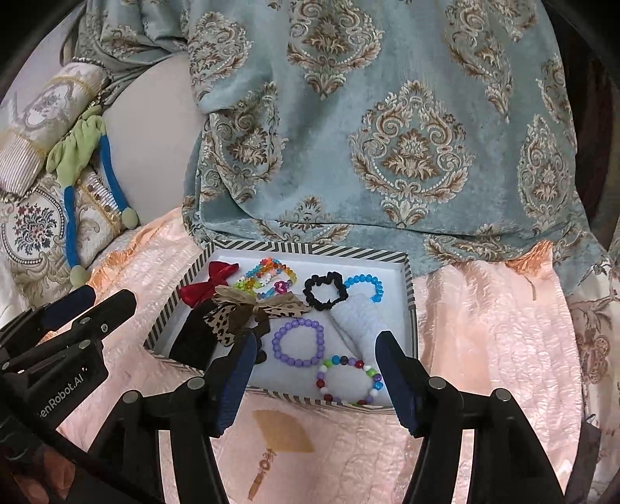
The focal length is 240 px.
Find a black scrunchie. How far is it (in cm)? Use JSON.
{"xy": [310, 289], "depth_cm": 33.6}
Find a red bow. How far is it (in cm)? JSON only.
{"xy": [209, 285], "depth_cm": 33.2}
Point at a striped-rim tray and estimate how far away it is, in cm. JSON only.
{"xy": [310, 248], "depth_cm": 36.9}
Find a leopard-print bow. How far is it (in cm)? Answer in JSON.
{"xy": [248, 310], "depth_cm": 28.2}
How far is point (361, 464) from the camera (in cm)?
17.3
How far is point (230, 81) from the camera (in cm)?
33.0
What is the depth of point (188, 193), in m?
0.45
